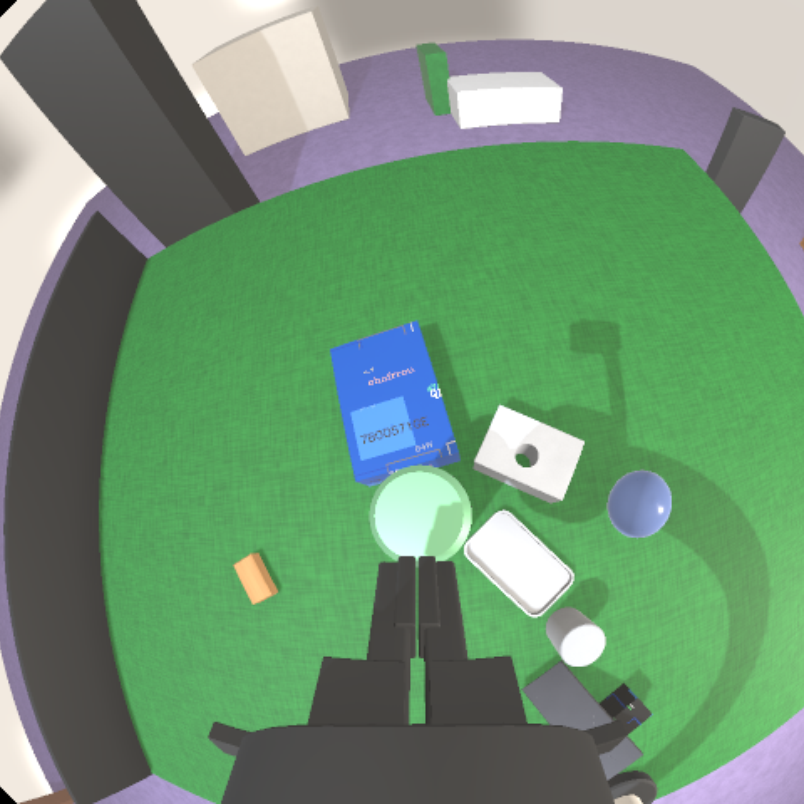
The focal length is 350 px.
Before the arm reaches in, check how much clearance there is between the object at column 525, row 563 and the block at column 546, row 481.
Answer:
2.2 cm
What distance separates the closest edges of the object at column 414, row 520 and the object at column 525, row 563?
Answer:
0.4 cm
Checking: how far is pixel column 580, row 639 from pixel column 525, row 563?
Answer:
8.5 cm
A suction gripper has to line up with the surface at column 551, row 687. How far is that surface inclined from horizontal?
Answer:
27 deg
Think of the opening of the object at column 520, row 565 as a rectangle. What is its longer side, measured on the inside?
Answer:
8.9 cm
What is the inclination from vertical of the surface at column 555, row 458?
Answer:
90 deg
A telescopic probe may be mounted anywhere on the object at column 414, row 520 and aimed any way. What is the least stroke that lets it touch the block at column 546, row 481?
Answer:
2.4 cm
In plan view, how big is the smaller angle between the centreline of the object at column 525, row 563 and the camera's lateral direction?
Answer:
47 deg
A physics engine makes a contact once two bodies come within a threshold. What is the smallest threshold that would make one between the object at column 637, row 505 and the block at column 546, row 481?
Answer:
4.1 cm
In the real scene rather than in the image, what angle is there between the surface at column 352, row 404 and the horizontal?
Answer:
0 deg
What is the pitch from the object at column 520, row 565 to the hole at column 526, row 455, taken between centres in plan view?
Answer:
8.8 cm
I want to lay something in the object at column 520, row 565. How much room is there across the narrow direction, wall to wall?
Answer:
4.8 cm
